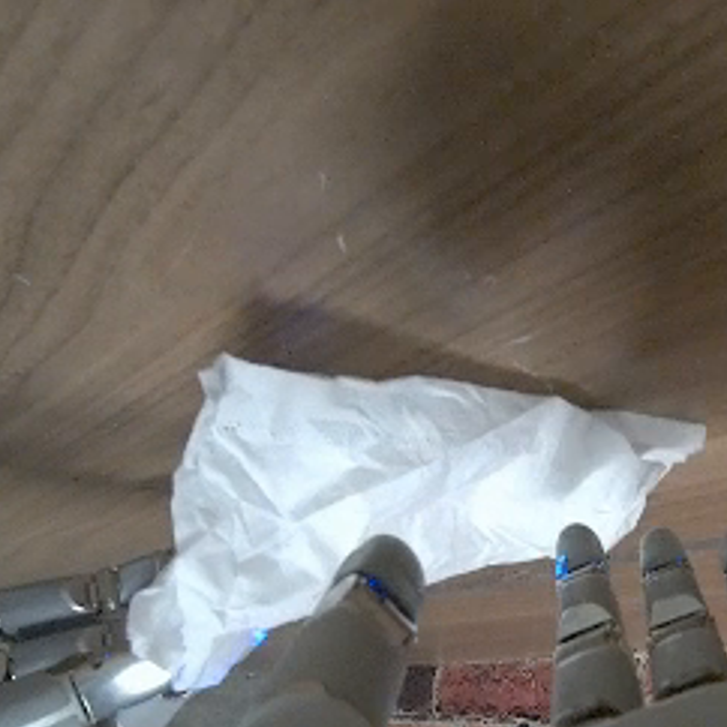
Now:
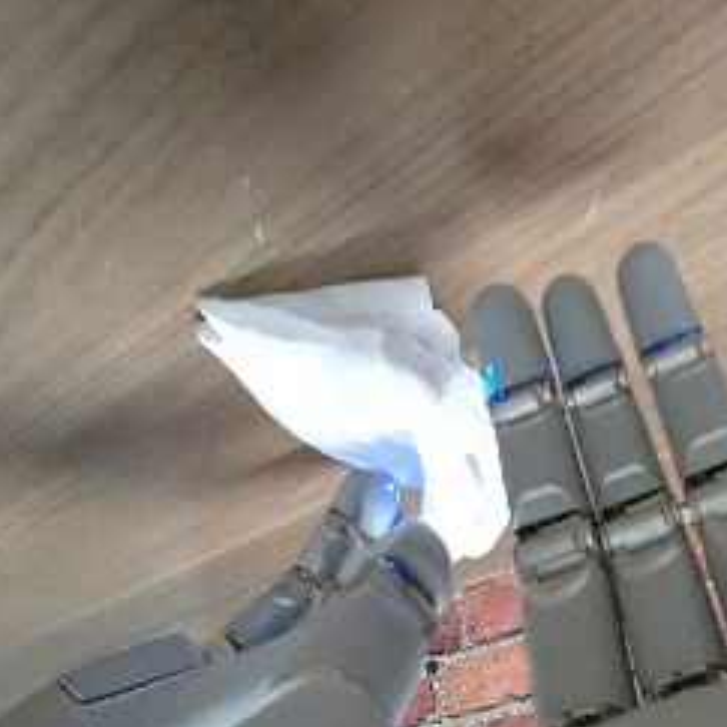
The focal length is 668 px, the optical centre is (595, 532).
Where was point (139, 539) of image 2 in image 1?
hidden
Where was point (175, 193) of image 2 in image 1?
[247, 180]
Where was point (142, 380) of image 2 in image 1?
hidden
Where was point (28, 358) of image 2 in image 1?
[123, 339]
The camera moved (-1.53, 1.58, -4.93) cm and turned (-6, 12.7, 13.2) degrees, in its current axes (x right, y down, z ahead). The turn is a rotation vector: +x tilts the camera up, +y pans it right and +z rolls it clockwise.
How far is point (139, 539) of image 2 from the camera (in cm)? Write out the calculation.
Same point in image 1: hidden, so can't triangulate
Estimated depth ≈ 37.0 cm
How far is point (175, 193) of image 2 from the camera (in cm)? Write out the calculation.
Same point in image 1: (247, 180)
Lens distortion: small, but non-square pixels can throw off triangulation
Estimated depth ≈ 16.3 cm
